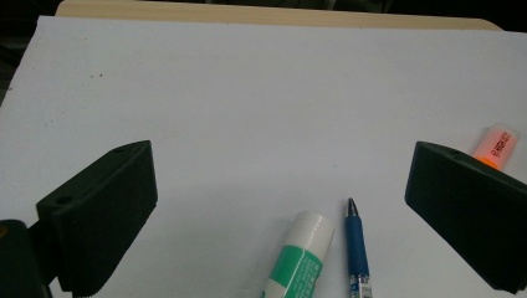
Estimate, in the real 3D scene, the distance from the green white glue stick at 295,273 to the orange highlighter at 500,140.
approximately 10 in

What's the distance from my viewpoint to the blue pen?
approximately 6 in

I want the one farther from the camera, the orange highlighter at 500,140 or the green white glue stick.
the orange highlighter

